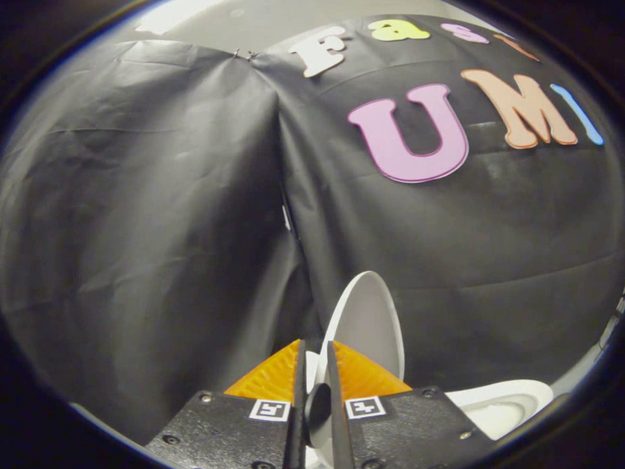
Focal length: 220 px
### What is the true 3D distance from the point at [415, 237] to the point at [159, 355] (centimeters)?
65.5 cm

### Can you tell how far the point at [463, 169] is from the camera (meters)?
0.445 m

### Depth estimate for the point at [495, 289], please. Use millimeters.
402 mm

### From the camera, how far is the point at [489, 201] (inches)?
16.3 in

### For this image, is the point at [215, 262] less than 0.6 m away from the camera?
Yes

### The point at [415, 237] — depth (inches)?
20.9 in

